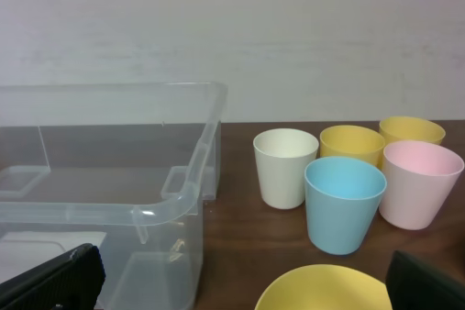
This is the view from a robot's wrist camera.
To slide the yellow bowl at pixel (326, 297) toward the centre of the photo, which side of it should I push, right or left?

right

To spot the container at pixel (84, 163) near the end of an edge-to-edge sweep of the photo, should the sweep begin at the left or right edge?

right

